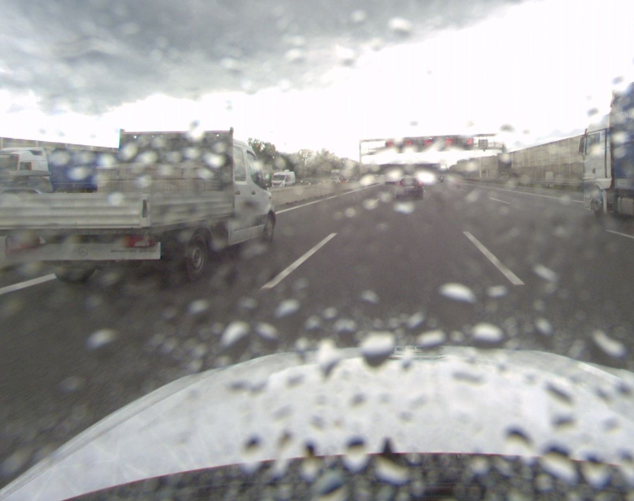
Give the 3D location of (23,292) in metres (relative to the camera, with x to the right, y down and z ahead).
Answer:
(-2.47, 0.30, 4.65)

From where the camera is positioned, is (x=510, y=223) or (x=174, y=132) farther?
(x=510, y=223)

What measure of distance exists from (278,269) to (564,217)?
1144cm

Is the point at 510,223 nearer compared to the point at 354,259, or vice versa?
the point at 354,259

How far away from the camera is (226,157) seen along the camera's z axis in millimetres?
8535

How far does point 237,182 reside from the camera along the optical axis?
879 centimetres

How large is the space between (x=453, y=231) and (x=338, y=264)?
5279 mm

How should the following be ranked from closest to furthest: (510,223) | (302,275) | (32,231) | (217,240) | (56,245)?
1. (32,231)
2. (56,245)
3. (302,275)
4. (217,240)
5. (510,223)

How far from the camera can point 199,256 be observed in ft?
24.9

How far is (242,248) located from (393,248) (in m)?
2.97

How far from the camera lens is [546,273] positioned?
6.70 metres

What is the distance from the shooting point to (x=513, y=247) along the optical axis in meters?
9.10

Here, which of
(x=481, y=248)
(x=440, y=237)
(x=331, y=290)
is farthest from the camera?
(x=440, y=237)

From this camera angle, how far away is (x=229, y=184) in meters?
8.71

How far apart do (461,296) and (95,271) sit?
400 centimetres

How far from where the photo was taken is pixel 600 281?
607 centimetres

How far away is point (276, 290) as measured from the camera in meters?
6.64

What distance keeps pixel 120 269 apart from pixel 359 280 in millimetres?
3061

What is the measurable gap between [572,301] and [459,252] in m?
3.70

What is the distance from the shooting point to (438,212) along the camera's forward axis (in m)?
18.8

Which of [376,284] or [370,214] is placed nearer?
[376,284]

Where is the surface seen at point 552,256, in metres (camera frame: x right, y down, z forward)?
(4.23, 0.15, 7.94)

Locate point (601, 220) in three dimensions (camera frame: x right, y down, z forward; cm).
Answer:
(898, -83, 1354)
